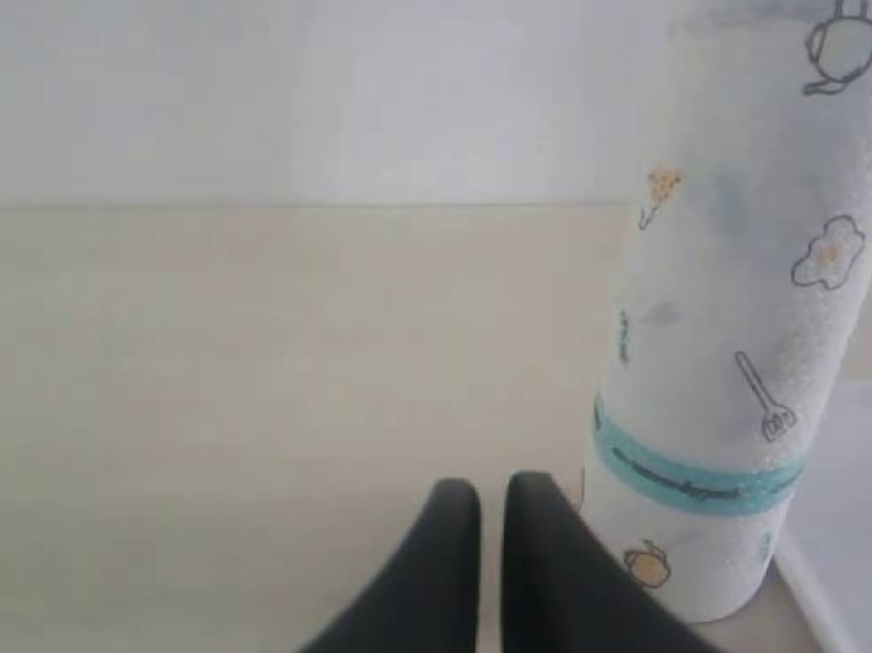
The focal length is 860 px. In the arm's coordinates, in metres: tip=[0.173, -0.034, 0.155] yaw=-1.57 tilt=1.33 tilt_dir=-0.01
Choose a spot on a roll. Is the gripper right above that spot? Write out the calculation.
Roll: at (751, 300)
Where the gripper would land: below the image
Gap right in the image ≈ 0.079 m
Gap up in the image ≈ 0.143 m
Image right, in the arm's axes = (cos(yaw), sin(yaw)) = (cos(-1.57), sin(-1.57)) = (0.001, -1.000)
Image up, in the arm's axes = (-sin(yaw), cos(yaw)) = (1.000, 0.001)
Move = gap right * image right + gap up * image up = 0.079 * (0.001, -1.000) + 0.143 * (1.000, 0.001) = (0.143, -0.079) m
Goal = tip + move = (0.173, -0.034) + (0.143, -0.079) = (0.316, -0.113) m
Length of the move = sqrt(0.143^2 + (-0.079)^2) = 0.163 m
Lined up (within 0.02 m)? 0.163 >= 0.02, so no
